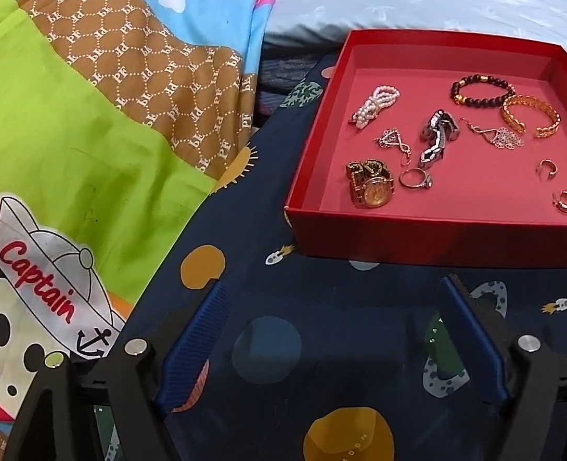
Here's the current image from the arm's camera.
1. What's the z-distance of the point at (435, 21) from the camera?
(A) 1.4 inches
(B) 2.7 inches
(C) 5.4 inches
(D) 10.8 inches
D
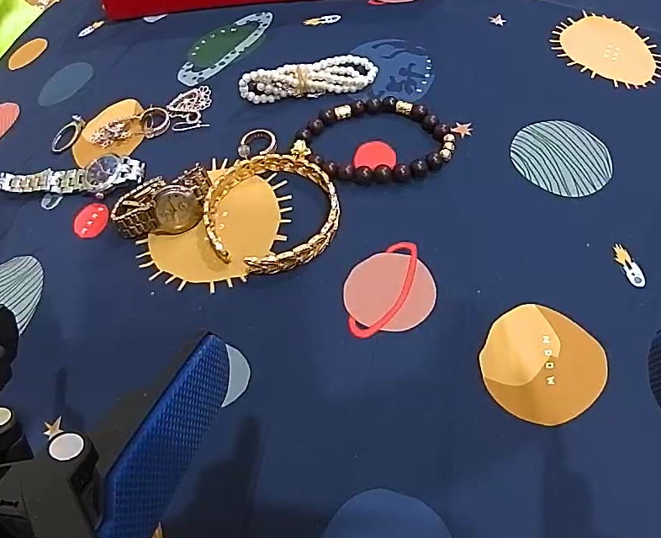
2. What's the z-distance of the point at (422, 524) from the camera?
(A) 6.1 inches
(B) 3.2 inches
A
